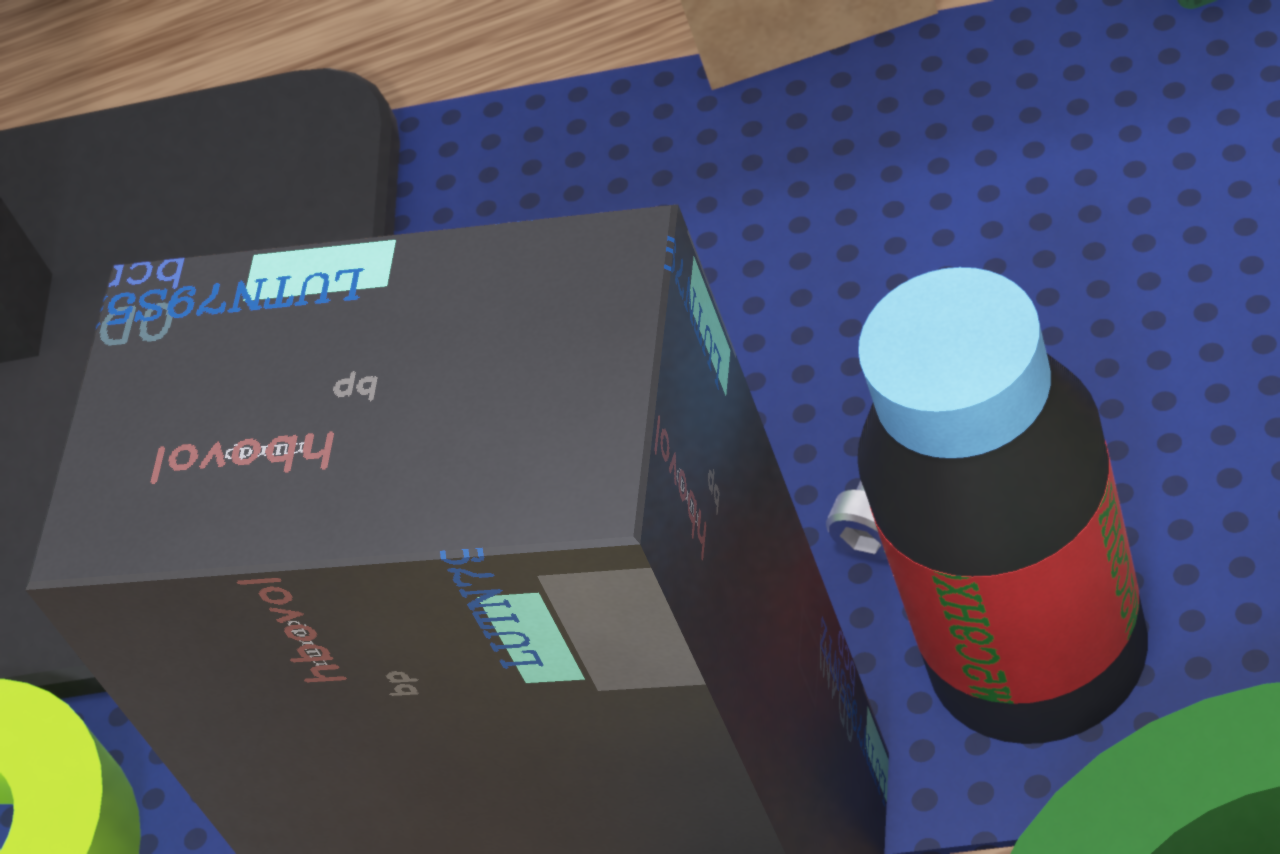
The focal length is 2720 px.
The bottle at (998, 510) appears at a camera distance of 45cm.
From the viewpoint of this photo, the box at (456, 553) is 36cm away.
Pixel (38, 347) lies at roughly 63cm from the camera.
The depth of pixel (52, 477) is 60cm.
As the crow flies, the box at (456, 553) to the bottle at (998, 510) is 12cm.
